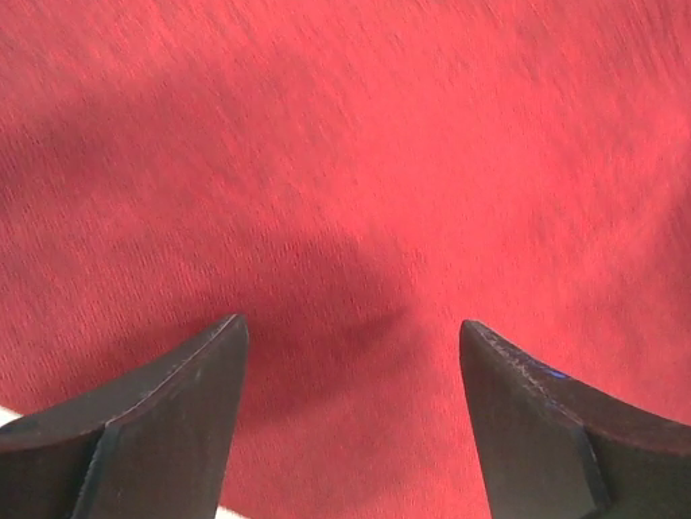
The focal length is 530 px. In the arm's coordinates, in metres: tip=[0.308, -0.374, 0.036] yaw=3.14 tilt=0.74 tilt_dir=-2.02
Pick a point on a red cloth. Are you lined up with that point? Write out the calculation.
Red cloth: pixel (361, 144)
Where the gripper would land if lowered vertically: (335, 317)
Offset right in the picture ≈ 0.007 m
Offset up in the picture ≈ 0.051 m
Picture right, in the arm's axes = (cos(yaw), sin(yaw)) = (cos(3.14), sin(3.14)) = (-1.000, 0.002)
Picture up, in the arm's axes = (-sin(yaw), cos(yaw)) = (-0.002, -1.000)
Move = offset right × picture right + offset up × picture up = 0.007 × (-1.000, 0.002) + 0.051 × (-0.002, -1.000) = (-0.007, -0.051) m
Goal = tip + move = (0.308, -0.374) + (-0.007, -0.051) = (0.301, -0.425) m
Distance to move = √((-0.007)² + (-0.051)²) = 0.051 m
Lined up (within 0.02 m)? 0.051 ≥ 0.02, so no
